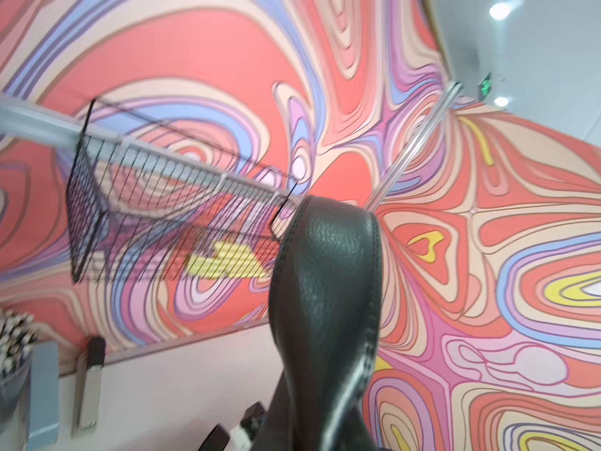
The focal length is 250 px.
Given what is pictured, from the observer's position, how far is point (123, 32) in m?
0.314

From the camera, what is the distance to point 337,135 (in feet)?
2.081

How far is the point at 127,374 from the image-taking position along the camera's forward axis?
558mm

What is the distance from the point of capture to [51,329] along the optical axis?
47.8cm

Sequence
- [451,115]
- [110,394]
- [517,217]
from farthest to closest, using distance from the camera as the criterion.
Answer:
[451,115]
[517,217]
[110,394]

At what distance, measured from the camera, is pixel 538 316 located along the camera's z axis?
588 millimetres

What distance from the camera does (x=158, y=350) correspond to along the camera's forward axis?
64.6cm

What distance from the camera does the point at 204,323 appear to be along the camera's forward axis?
0.747 meters

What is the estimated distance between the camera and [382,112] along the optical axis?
2.222 feet

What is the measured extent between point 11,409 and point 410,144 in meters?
1.044

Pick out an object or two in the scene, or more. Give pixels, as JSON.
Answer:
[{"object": "belt", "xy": [328, 280]}]

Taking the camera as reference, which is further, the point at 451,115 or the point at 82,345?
the point at 451,115

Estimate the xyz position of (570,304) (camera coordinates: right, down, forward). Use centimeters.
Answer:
(62.1, 17.0, 55.5)

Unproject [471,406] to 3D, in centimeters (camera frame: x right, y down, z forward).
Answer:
(45.3, 44.6, 65.2)

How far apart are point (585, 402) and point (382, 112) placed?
0.775 metres

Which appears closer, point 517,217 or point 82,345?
point 82,345

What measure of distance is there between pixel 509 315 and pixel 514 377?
0.139 metres

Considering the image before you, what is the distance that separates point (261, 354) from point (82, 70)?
29.10 inches
